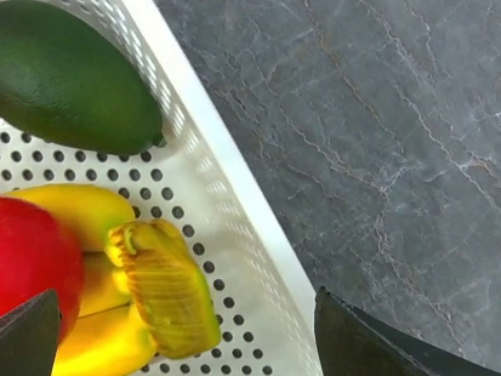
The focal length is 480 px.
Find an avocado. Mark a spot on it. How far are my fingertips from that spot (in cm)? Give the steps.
Where the fingertips would meet: at (185, 307), depth: about 14.9 cm
Avocado: at (39, 64), depth: about 20.1 cm
Ahead = object depth - fingertip depth = 20.1 - 14.9 = 5.2 cm
Right of the fingertips: about -6.3 cm
Down from the fingertips: about -9.6 cm
Distance = sqrt(ahead^2 + right^2 + down^2) = sqrt(5.2^2 + (-6.3)^2 + (-9.6)^2) = 12.6 cm
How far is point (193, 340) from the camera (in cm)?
16.8
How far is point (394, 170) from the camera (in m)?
0.261
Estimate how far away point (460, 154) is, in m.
0.258
